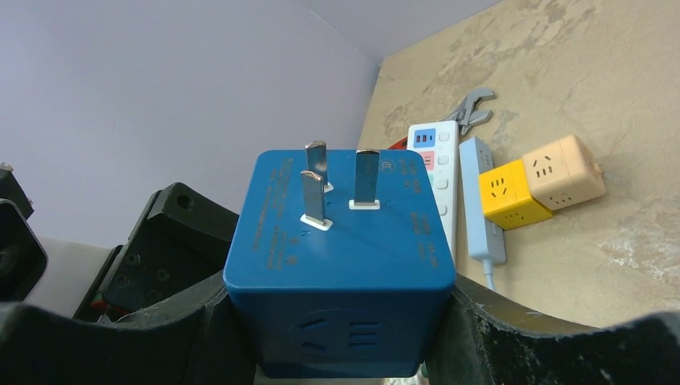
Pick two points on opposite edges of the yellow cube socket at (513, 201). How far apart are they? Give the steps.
Physical span ~ 7.9 cm
Edge pixels: (499, 166), (523, 226)
Span in pixels = sqrt((523 - 499)**2 + (226 - 166)**2) = 65 px
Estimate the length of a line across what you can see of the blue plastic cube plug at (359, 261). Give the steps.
Physical span ~ 5.9 cm
Edge pixels: (226, 261), (452, 261)
Span in pixels = 452 - 226 = 226 px
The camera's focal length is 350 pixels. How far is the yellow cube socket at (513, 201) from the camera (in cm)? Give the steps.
Depth = focal length * physical span / span in pixels = 350 * 7.9 / 65 = 42.5 cm
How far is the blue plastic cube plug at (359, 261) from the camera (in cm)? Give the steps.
Depth = focal length * physical span / span in pixels = 350 * 5.9 / 226 = 9.1 cm
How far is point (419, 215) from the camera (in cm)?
10.4
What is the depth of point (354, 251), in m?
0.093
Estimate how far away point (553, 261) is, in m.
0.391
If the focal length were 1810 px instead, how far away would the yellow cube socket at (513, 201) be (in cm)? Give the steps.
Depth = focal length * physical span / span in pixels = 1810 * 7.9 / 65 = 220.0 cm
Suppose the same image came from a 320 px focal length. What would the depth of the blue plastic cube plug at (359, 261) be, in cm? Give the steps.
Depth = focal length * physical span / span in pixels = 320 * 5.9 / 226 = 8.4 cm
